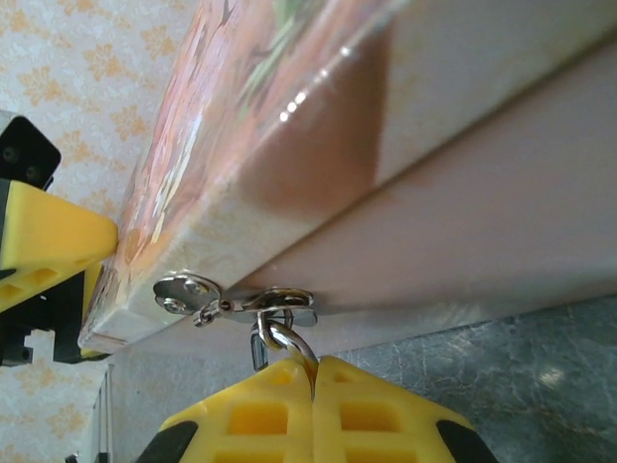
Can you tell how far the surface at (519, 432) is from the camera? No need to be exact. about 4 in
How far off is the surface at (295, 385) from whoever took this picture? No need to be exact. about 3 in
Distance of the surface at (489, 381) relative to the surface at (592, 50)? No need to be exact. about 3 in
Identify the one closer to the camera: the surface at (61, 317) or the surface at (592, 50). the surface at (592, 50)
